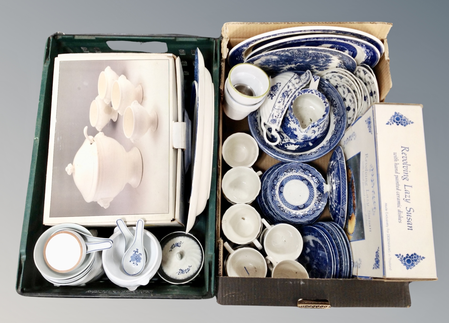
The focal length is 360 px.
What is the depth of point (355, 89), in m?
0.94
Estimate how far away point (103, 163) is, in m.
0.79
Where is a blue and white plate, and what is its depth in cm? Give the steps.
Position in the image: (291, 32)
Edges: (229, 51), (380, 40)
Size in the image = √((380 - 229)² + (51 - 40)²) = 151 px
Real size ≈ 35.4 cm
Distance from the camera = focal length · real size / size in the image = 360 · 35.4 / 151 = 84.4 cm
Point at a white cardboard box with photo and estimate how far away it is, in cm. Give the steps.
Position in the image: (389, 195)
Edges: (383, 103), (394, 278)
Size in the image = √((394 - 383)² + (278 - 103)²) = 175 px
Real size ≈ 36.0 cm
Distance from the camera = focal length · real size / size in the image = 360 · 36.0 / 175 = 74.1 cm
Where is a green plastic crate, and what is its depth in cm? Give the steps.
Position in the image: (39, 175)
Edges: (100, 295), (132, 35)
Size in the image = √((132 - 100)² + (295 - 35)²) = 262 px
Real size ≈ 60.3 cm
Distance from the camera = focal length · real size / size in the image = 360 · 60.3 / 262 = 82.9 cm
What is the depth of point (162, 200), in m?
0.79
